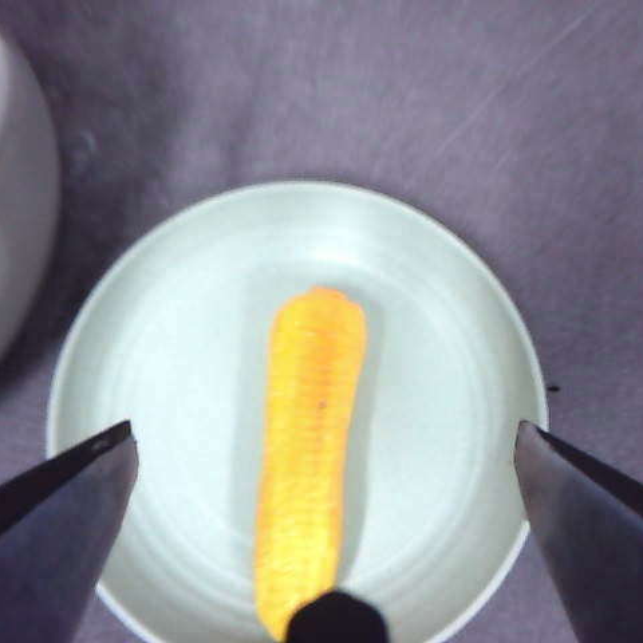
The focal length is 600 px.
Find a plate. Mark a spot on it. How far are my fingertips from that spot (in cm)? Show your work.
Where the fingertips would meet: pixel (326, 436), depth ≈ 13.4 cm
Plate: pixel (169, 375), depth ≈ 26.8 cm
Ahead = object depth - fingertip depth = 26.8 - 13.4 = 13.4 cm
Right of the fingertips ≈ -7.0 cm
Down from the fingertips ≈ -0.1 cm
Straight-line distance = √(ahead² + right² + down²) = √(13.4² + (-7.0)² + (-0.1)²) = 15.1 cm
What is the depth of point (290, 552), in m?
0.218
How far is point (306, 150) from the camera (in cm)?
29.6
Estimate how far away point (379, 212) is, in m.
0.263
